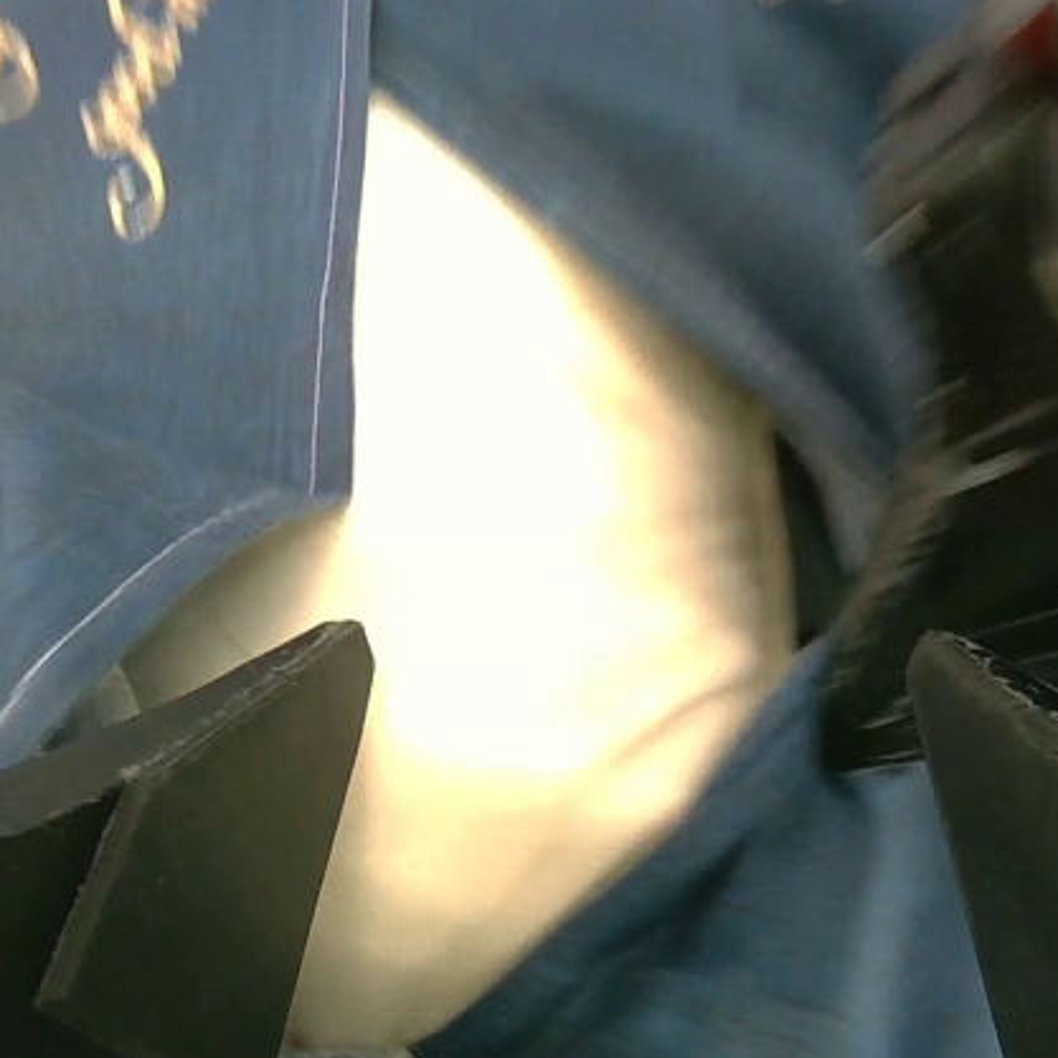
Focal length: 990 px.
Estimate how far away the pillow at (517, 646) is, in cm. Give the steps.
Actual size ≈ 9.4 cm
Edges: (267, 537), (732, 740)
Size in the image = √((732 − 267)² + (740 − 537)²) = 507 px
Depth = focal length × actual size ÷ size in the image = 990 × 9.4 ÷ 507 = 18.4 cm
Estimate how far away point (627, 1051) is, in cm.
16.2
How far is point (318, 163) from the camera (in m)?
0.21
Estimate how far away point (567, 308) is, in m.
0.20
